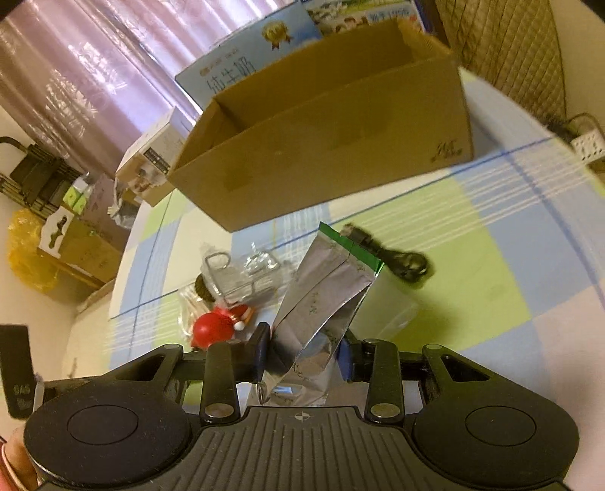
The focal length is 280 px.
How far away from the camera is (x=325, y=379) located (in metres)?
0.116

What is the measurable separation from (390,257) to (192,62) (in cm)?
47.9

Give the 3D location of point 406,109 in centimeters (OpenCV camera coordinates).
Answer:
(9.4, -13.7, 21.7)

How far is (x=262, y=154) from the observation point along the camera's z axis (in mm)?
272

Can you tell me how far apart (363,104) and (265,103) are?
0.264m

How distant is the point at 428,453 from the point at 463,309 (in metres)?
0.187

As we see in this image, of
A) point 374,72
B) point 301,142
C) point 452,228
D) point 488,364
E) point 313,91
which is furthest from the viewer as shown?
point 313,91

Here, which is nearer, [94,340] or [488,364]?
[488,364]

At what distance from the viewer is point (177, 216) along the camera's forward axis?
1.689 ft

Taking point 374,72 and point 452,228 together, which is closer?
point 452,228

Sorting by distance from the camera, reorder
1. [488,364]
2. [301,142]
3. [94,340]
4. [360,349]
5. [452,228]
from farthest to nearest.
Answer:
[94,340] > [301,142] > [452,228] > [488,364] > [360,349]

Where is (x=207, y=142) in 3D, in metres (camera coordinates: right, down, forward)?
(-0.139, -0.174, 0.374)

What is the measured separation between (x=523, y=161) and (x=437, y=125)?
112mm

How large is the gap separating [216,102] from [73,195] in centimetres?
125.3

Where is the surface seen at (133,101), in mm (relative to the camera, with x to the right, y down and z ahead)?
(-929, -879, 1171)

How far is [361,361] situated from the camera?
0.096m

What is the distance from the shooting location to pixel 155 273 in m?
0.453

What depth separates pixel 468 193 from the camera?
0.244 m

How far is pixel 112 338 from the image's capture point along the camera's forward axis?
42.9 cm

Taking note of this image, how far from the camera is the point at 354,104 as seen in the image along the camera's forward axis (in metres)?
0.218

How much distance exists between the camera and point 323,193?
320 millimetres

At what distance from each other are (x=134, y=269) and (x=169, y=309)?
19.3 centimetres
